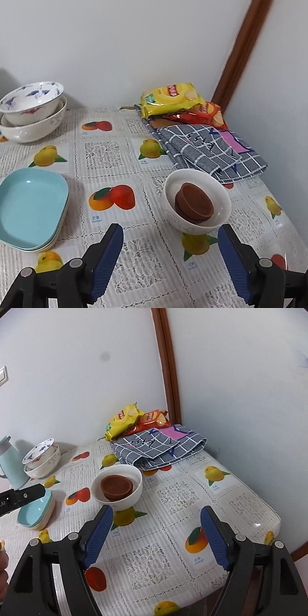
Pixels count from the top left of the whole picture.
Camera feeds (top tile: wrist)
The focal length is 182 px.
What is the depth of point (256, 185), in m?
0.459
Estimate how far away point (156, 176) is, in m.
0.376
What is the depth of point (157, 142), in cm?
45.2
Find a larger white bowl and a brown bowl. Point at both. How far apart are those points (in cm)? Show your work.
Larger white bowl: at (31, 125), depth ≈ 27.9 cm
Brown bowl: at (193, 203), depth ≈ 29.5 cm
Difference across the image ≈ 35.6 cm
Depth difference = 29.5 - 27.9 = 1.6 cm
Total distance = sqrt(difference across the image^2 + depth difference^2) = sqrt(35.6^2 + 1.6^2) = 35.6 cm
